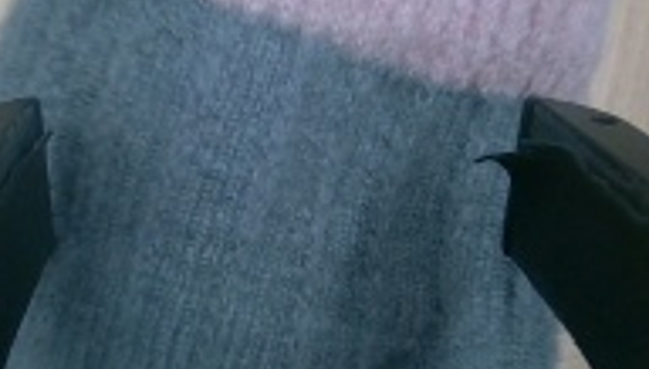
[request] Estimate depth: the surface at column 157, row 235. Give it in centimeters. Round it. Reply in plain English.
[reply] I'd say 10 cm.
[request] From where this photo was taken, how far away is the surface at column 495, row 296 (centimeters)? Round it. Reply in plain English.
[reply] About 12 cm.
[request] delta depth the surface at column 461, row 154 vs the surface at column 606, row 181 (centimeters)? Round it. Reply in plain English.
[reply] My estimate is 2 cm.
